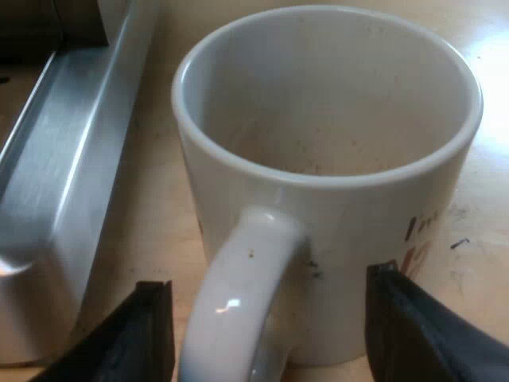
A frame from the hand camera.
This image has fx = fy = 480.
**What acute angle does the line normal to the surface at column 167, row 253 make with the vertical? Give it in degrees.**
roughly 0 degrees

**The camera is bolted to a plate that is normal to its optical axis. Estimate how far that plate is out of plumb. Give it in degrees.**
roughly 46 degrees

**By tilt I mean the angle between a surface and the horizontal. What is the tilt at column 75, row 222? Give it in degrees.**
roughly 84 degrees

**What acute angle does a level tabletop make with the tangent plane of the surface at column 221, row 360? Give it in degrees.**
roughly 34 degrees

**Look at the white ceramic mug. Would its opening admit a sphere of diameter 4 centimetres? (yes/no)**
yes

